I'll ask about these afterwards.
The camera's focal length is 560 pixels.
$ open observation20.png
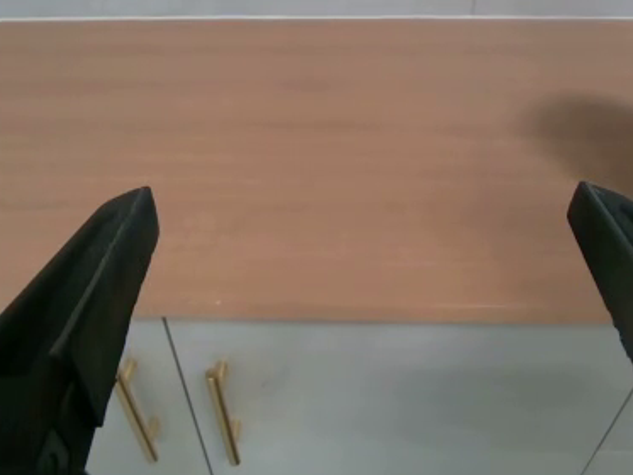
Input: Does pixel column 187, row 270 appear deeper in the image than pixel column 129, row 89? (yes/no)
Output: No
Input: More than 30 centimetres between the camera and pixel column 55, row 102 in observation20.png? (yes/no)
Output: Yes
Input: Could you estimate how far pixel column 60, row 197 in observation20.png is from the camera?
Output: 51.2 centimetres
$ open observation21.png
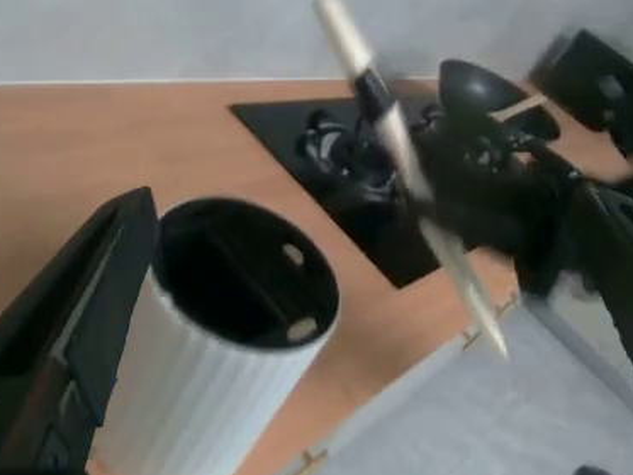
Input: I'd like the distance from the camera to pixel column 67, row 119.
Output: 68.4 centimetres
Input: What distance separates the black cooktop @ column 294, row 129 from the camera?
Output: 91.7 centimetres
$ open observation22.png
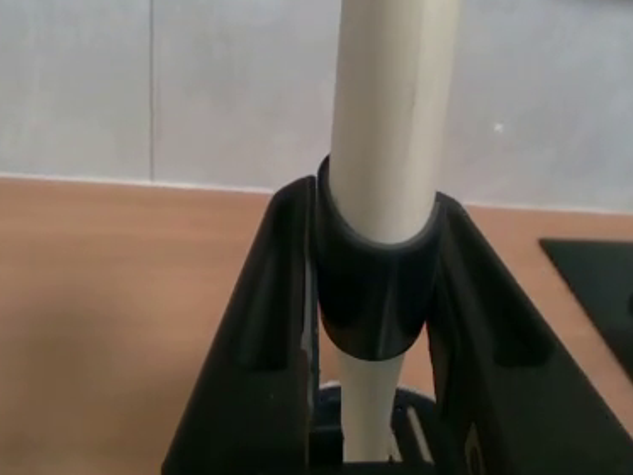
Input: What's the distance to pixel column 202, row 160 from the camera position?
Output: 67.8 centimetres
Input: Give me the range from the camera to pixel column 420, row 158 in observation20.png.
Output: 54.2 centimetres
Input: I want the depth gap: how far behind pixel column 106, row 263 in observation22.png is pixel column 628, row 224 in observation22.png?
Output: 27.1 centimetres
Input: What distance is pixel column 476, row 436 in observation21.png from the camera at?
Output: 172.6 centimetres
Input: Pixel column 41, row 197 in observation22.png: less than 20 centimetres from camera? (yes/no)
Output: No
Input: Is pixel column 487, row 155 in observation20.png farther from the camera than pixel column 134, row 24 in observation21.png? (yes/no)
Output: No
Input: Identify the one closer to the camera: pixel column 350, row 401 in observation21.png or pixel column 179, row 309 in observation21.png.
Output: Pixel column 179, row 309 in observation21.png
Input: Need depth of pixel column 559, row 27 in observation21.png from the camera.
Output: 179.7 centimetres
